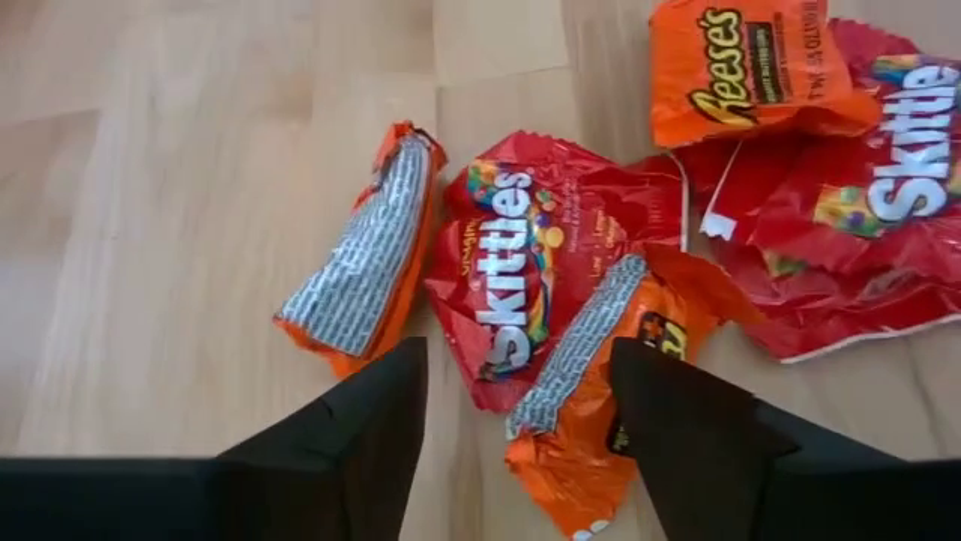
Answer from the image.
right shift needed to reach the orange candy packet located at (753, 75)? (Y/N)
Y
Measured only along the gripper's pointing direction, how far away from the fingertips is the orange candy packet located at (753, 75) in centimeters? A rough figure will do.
4 cm
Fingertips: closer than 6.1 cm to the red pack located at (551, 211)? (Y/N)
Y
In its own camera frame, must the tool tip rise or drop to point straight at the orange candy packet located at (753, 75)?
up
